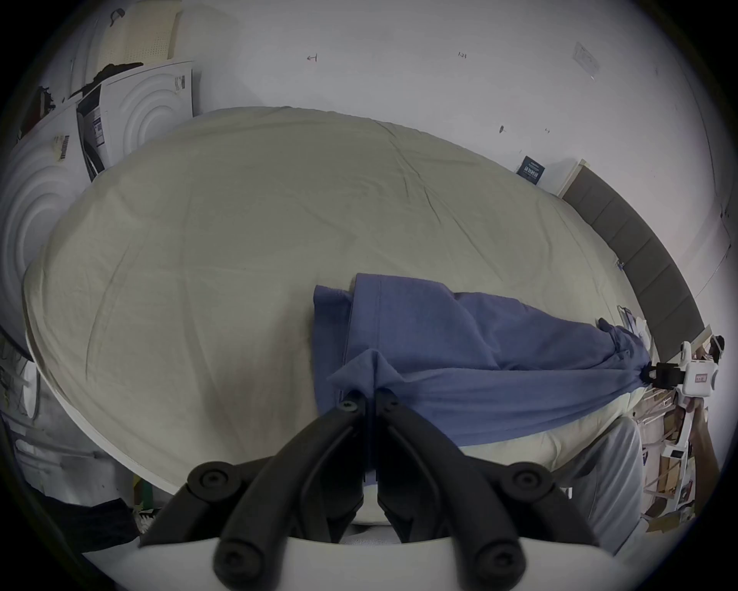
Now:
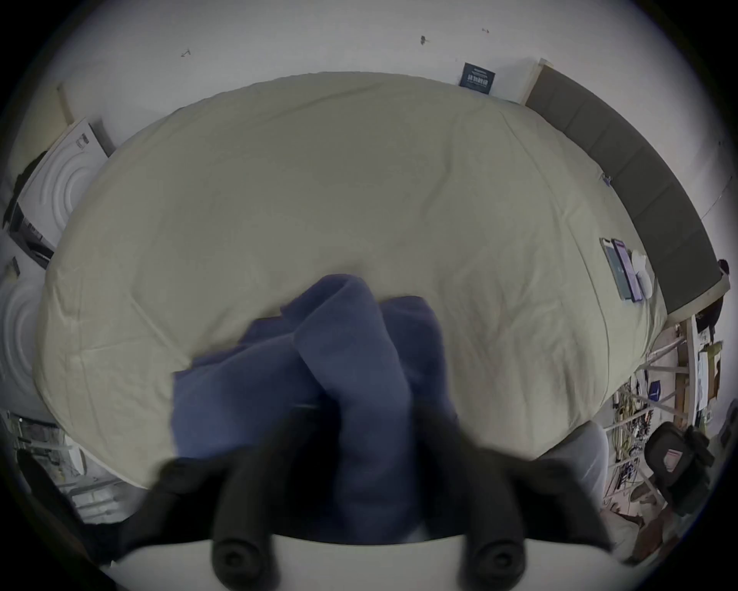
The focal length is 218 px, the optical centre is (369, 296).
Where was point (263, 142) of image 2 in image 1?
[443, 181]
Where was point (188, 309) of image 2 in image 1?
[454, 278]
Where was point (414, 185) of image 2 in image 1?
[541, 252]
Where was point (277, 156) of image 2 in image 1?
[463, 199]
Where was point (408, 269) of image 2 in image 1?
[555, 297]
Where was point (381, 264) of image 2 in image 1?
[545, 290]
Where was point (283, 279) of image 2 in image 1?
[511, 282]
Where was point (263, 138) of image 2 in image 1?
[440, 178]
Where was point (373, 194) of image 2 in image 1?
[528, 250]
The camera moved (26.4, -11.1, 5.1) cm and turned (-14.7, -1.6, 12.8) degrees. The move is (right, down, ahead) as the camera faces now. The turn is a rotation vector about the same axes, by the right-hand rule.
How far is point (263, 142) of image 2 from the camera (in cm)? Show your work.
Match in image 1: (443, 181)
Lens distortion: too large to triangulate
Estimated depth ≈ 26.3 cm
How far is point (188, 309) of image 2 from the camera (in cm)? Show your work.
Match in image 1: (454, 278)
Lens distortion: too large to triangulate
Estimated depth ≈ 16.4 cm
